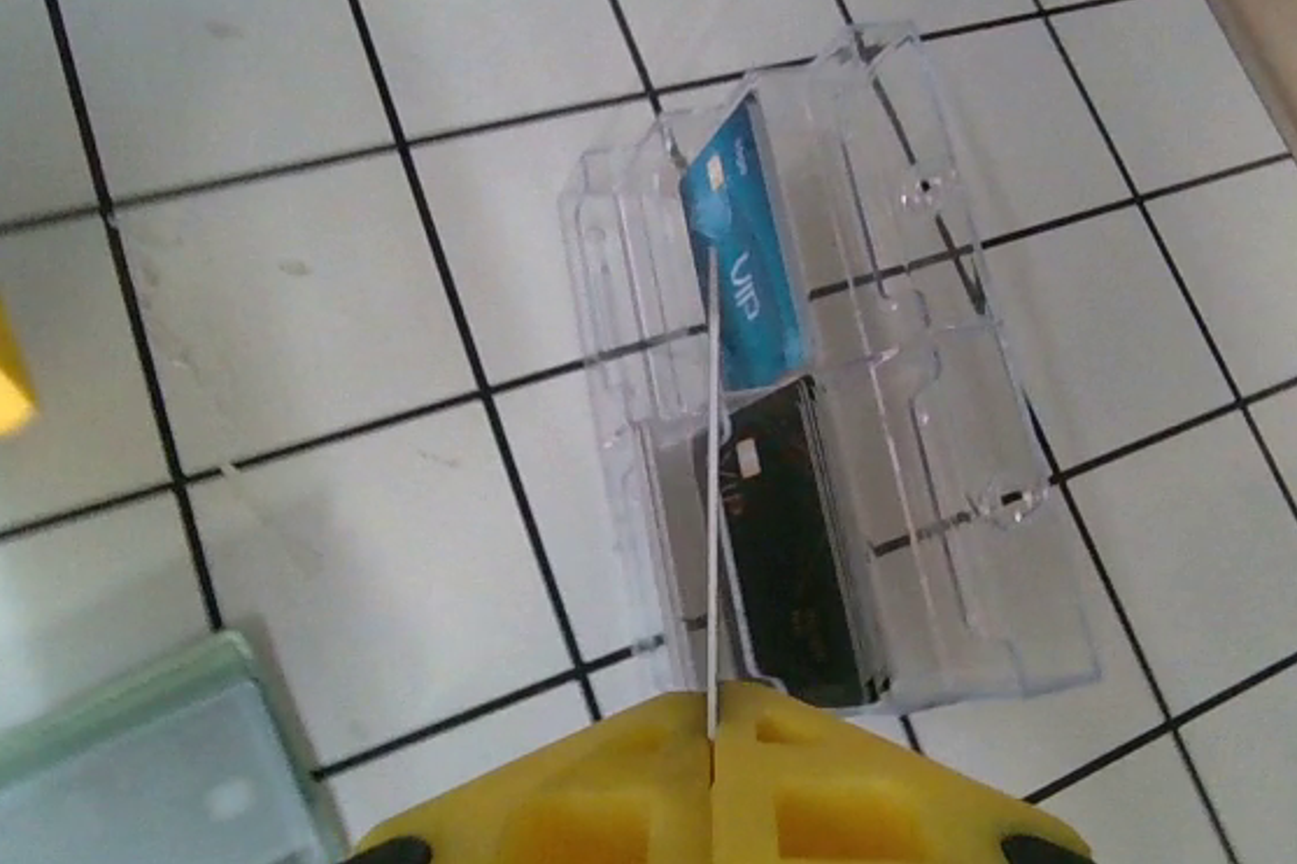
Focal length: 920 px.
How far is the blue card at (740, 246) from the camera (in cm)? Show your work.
True span ≈ 8.8 cm
Edges: (715, 131), (771, 386)
Span in the image = √((771 - 715)² + (386 - 131)²) = 261 px
Depth = focal length × true span / span in the image = 920 × 8.8 / 261 = 31.0 cm
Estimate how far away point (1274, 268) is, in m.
0.415
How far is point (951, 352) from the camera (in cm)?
36.6
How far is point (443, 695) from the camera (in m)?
0.289
